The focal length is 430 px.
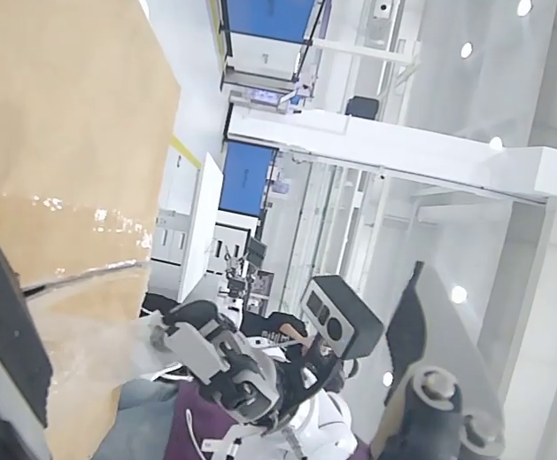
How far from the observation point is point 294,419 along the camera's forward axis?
14.65 inches

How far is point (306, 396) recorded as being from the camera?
14.42 inches

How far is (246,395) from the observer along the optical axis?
0.314 m

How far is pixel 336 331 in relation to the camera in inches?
12.95

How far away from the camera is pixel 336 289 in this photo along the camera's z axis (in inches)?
13.57

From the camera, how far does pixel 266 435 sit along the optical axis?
14.55 inches

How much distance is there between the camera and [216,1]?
4512mm

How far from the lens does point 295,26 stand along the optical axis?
4931mm

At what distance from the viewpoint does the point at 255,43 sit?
553.2 cm
